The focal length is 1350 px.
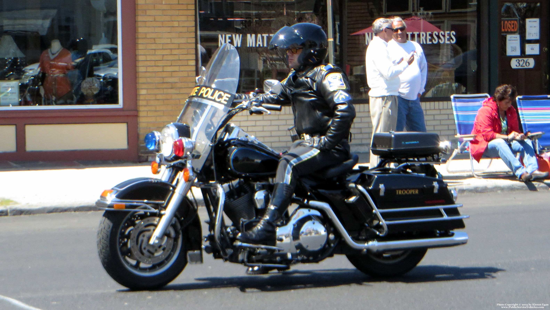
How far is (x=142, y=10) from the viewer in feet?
67.7

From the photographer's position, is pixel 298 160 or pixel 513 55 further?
pixel 513 55

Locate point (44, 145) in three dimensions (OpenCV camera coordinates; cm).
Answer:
(-354, -14, 2070)

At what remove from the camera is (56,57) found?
21187 millimetres

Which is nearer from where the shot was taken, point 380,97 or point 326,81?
point 326,81

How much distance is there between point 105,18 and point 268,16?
8.58 feet

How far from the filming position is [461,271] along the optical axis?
10.2m

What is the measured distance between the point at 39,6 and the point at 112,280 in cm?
1198

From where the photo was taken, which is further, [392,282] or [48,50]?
[48,50]

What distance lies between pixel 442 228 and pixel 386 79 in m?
6.76

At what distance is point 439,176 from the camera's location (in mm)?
9680

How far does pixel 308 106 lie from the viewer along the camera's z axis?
9.15 meters

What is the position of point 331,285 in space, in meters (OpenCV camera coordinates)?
(0.40, 0.91, 9.41)

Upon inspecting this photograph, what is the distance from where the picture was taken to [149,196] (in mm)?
8586

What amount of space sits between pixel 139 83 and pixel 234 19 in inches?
75.1

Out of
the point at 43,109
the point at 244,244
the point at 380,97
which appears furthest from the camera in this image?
the point at 43,109

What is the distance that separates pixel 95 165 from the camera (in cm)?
2041

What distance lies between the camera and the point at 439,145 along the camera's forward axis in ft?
31.4

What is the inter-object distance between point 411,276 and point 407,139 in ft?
3.61

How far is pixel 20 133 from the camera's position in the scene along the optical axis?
2056 centimetres

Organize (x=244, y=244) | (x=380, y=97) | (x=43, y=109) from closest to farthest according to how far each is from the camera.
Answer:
(x=244, y=244) → (x=380, y=97) → (x=43, y=109)

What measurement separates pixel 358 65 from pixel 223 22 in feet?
8.57

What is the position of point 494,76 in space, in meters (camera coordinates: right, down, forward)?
(3.84, -1.38, 23.61)
